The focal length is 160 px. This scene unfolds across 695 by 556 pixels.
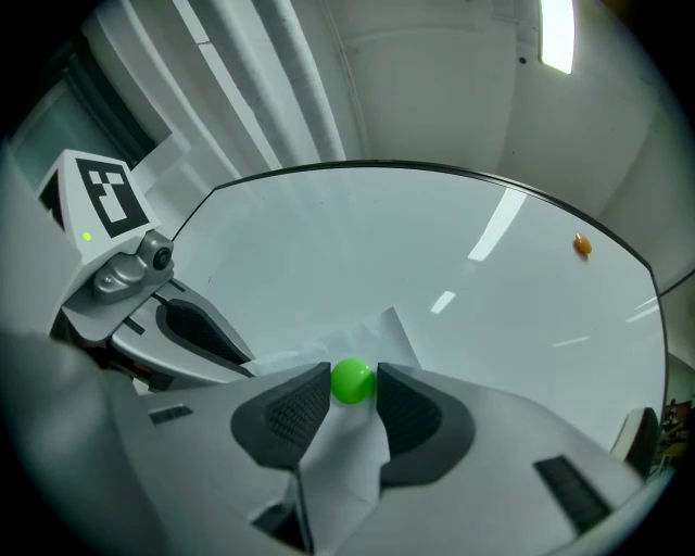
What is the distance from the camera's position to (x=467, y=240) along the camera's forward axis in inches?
5.30

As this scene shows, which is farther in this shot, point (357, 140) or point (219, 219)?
point (357, 140)

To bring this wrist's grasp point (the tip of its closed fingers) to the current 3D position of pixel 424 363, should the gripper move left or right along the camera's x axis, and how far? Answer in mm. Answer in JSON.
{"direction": "right", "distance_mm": 58}

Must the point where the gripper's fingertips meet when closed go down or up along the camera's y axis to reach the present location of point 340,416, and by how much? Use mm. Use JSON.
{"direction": "down", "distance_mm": 43}

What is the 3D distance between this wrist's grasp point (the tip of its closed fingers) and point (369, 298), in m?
0.051

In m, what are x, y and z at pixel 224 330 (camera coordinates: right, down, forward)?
(-0.113, 0.047, 0.123)

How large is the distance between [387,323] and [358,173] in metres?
0.221

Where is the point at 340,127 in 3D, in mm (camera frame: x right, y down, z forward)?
(-82, -1295, 1113)

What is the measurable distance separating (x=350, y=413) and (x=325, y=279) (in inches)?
4.33

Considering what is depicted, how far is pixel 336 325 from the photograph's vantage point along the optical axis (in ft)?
0.420

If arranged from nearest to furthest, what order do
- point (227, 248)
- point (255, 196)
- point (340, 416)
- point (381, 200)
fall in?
point (340, 416) → point (381, 200) → point (227, 248) → point (255, 196)

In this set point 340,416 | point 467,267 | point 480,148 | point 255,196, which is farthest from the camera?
point 480,148

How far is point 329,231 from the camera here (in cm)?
17.9

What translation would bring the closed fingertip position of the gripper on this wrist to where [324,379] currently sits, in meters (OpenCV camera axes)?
(-0.011, 0.016, -0.006)

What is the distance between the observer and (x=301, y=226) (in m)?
0.196

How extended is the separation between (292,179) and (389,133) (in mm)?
1772

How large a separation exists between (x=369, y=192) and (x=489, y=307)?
7.16 inches

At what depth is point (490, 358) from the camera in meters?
0.088

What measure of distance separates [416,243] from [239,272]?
20.9cm

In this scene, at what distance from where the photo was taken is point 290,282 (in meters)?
0.159

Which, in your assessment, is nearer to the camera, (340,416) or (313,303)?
(340,416)

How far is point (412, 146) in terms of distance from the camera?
1392mm

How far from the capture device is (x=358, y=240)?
0.163m

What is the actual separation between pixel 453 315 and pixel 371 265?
7.9 cm

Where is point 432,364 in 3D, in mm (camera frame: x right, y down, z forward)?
(57, 59, 99)

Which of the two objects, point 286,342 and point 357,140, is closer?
point 286,342

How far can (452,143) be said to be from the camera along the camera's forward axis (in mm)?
1203
